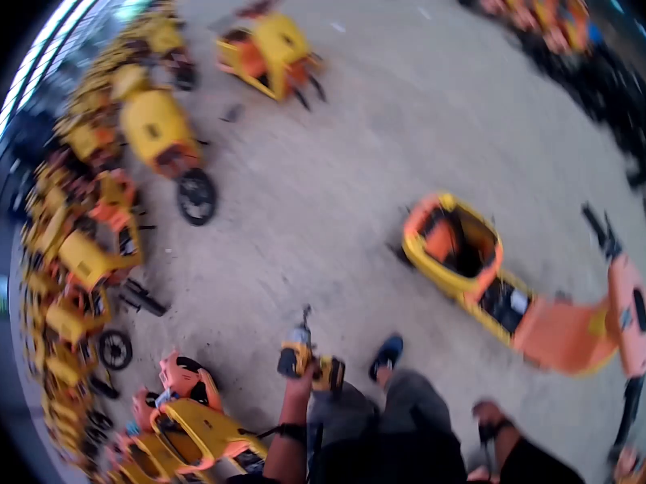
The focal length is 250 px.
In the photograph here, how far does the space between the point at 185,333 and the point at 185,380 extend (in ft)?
1.41

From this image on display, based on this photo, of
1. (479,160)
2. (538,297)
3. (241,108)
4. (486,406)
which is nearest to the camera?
(486,406)

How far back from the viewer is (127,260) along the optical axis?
1.31 m

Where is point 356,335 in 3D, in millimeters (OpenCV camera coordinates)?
(161, 467, 1171)

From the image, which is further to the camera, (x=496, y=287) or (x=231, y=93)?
(x=231, y=93)

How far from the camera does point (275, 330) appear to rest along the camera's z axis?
4.091 ft

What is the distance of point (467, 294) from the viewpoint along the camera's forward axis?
91.3 cm

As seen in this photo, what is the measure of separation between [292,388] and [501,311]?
3.160 ft

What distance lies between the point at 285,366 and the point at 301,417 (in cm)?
13.8

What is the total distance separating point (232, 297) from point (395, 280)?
90.4 cm

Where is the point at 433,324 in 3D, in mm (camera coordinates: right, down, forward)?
(533, 401, 1072)

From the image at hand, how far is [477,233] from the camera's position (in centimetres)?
81.0

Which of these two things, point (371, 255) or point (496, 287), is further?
point (371, 255)

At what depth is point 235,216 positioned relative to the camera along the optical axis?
141.1cm

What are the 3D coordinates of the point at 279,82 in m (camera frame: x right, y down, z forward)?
(-0.291, -1.003, 1.315)

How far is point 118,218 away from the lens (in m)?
1.48

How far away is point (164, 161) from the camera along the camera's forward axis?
1.10 metres

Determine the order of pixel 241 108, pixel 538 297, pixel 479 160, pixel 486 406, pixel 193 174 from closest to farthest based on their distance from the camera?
pixel 486 406 < pixel 538 297 < pixel 479 160 < pixel 193 174 < pixel 241 108

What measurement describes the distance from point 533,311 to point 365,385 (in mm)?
874

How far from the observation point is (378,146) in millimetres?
1287

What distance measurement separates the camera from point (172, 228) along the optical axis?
5.009ft

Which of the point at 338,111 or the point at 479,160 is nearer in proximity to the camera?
the point at 479,160

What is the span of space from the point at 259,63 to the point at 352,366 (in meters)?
2.21
